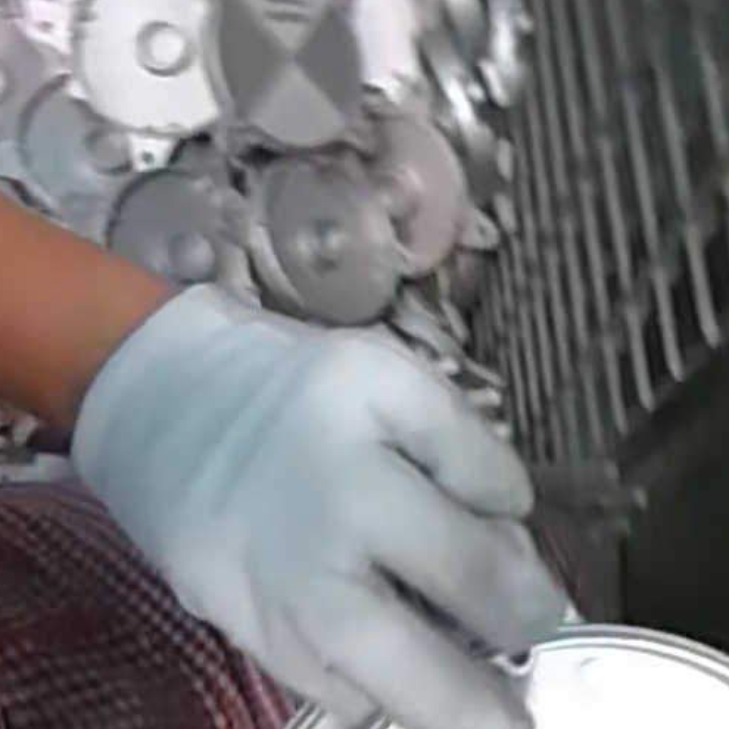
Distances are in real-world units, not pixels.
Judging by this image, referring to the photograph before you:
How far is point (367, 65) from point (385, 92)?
1.17 inches

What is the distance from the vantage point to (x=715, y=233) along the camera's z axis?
509 millimetres

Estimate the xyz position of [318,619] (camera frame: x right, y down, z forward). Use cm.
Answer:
(-1.0, 5.5, 24.2)

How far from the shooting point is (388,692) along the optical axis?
0.245 m

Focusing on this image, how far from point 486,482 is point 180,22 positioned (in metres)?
0.711

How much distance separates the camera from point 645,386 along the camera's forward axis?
0.596m

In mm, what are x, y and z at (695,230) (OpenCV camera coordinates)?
(154, -62, 522)

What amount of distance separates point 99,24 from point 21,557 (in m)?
0.505

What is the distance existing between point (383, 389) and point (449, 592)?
47mm

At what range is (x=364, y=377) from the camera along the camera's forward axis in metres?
0.252

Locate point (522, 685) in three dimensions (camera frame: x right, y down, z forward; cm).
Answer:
(3.7, 7.6, 26.3)

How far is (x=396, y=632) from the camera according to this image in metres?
0.243

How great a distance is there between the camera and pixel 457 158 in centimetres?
92.3

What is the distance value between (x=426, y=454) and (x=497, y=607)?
37mm

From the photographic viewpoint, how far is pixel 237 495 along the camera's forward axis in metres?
0.260

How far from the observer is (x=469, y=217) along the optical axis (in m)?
0.909

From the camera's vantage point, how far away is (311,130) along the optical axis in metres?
0.883
